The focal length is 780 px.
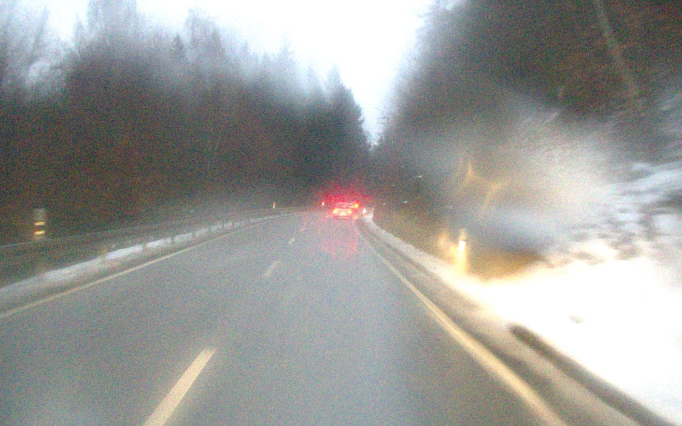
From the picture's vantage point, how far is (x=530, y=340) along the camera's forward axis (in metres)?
8.85

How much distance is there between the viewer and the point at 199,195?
51837mm

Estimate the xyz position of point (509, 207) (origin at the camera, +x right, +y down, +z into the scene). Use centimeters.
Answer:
(320, -9, 1473)

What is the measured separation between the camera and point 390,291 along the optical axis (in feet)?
45.7

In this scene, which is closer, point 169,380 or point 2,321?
point 169,380

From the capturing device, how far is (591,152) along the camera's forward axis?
2130 cm

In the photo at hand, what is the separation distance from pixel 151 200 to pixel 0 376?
35009 mm

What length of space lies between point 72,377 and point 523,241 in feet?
29.7

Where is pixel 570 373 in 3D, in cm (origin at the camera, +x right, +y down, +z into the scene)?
(213, 143, 724)

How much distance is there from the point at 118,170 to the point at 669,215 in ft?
88.5

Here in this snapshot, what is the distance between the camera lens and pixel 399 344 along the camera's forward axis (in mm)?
8752

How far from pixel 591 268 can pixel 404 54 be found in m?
45.4

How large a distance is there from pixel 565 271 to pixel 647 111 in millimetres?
6137

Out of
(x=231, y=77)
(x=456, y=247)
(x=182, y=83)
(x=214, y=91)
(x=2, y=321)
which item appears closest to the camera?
(x=2, y=321)

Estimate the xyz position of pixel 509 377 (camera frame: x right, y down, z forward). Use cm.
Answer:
(152, 141, 702)

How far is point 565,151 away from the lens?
77.7 ft

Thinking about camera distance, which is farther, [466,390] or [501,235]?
[501,235]

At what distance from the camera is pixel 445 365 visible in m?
7.51

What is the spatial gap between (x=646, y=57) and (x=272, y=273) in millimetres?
9580

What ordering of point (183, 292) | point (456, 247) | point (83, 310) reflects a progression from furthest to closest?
point (456, 247) → point (183, 292) → point (83, 310)

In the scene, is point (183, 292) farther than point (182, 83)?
No

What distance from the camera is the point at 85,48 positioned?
4801 centimetres

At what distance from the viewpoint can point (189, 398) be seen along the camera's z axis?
6148 mm
